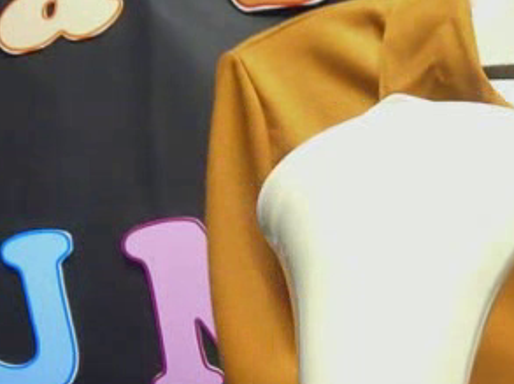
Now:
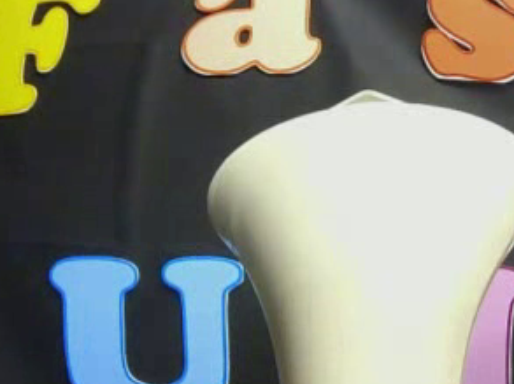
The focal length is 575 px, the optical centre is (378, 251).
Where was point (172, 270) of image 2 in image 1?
[9, 250]
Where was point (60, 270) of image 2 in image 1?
out of view
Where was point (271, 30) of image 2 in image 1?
out of view
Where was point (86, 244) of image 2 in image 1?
out of view
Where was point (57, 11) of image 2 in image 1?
out of view
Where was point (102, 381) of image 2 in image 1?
out of view
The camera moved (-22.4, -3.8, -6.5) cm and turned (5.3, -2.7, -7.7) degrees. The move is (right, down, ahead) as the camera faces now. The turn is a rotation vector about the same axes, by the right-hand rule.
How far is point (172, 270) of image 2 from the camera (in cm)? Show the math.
Same point in image 1: (9, 250)
Lens distortion: too large to triangulate
Estimated depth ~ 88.7 cm
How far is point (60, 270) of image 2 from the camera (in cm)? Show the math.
Same point in image 1: out of view, so can't triangulate
Estimated depth ~ 87.0 cm
